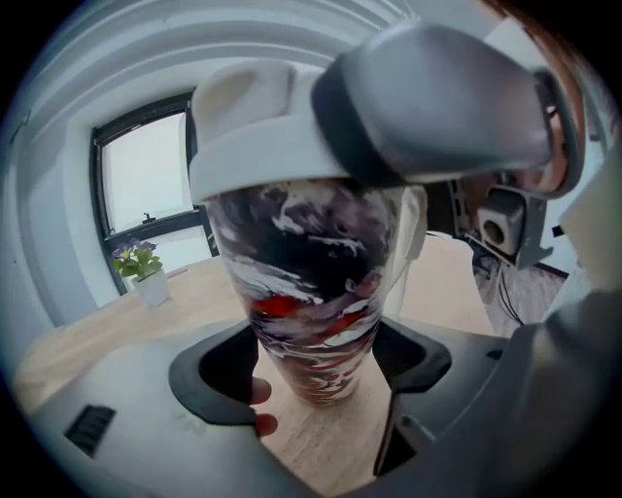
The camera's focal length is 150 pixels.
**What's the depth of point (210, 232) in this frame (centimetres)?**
81.5 cm

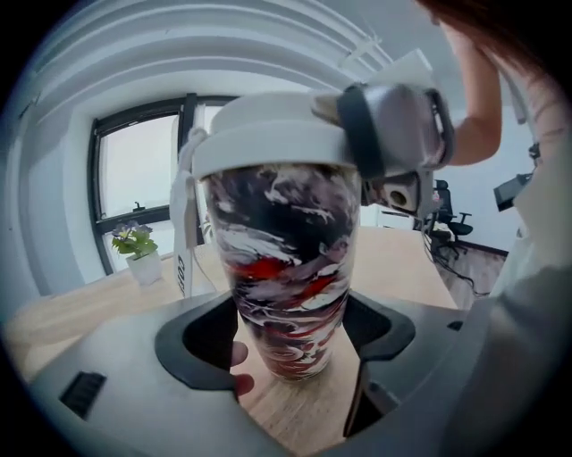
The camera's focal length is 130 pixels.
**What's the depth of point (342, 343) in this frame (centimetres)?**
11.8 cm

